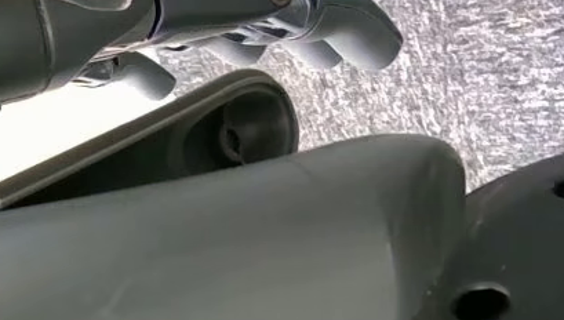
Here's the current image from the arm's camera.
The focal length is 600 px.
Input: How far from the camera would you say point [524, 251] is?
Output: Around 4.2 in.
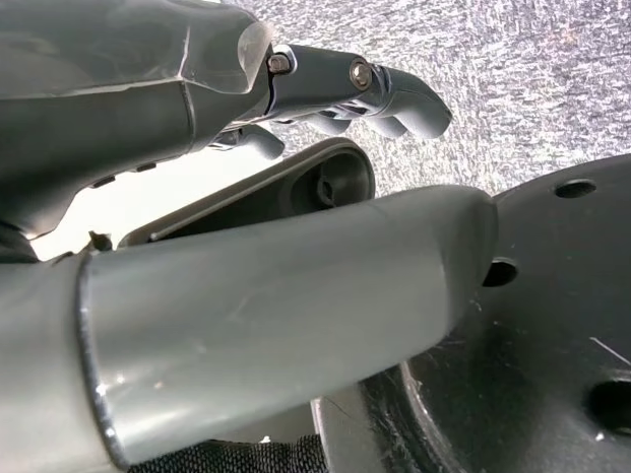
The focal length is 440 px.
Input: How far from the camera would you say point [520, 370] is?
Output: Around 2.7 in.
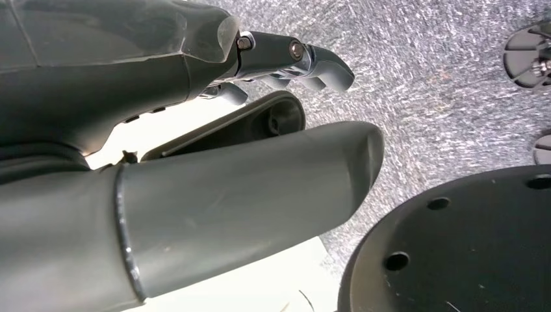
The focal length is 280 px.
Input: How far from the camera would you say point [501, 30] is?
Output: Around 20.7 in.
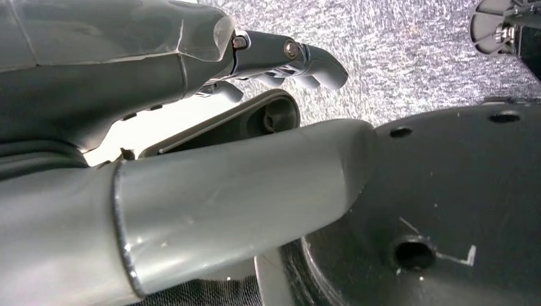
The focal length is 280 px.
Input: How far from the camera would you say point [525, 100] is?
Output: Around 22.1 in.
